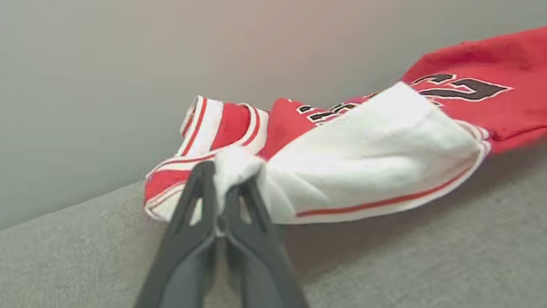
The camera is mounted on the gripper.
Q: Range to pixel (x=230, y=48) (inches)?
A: 18.2 inches.
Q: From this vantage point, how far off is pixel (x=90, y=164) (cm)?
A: 47.9 centimetres.
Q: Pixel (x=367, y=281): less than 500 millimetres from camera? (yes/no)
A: Yes.
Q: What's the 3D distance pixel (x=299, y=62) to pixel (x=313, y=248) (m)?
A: 0.342 metres.
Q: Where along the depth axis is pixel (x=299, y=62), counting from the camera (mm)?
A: 519 millimetres.
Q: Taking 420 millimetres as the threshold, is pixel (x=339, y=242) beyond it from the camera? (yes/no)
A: No.
